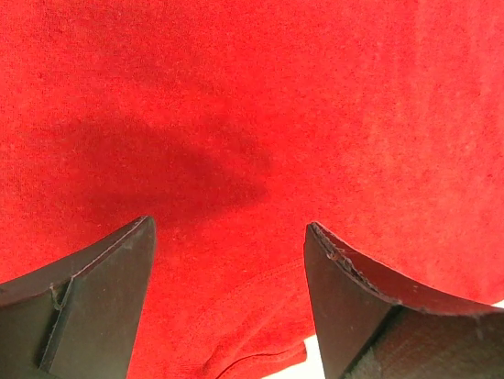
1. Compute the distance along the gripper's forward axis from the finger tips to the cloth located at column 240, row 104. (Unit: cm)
5 cm
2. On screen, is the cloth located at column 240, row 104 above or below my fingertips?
above
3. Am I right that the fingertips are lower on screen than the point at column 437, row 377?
no
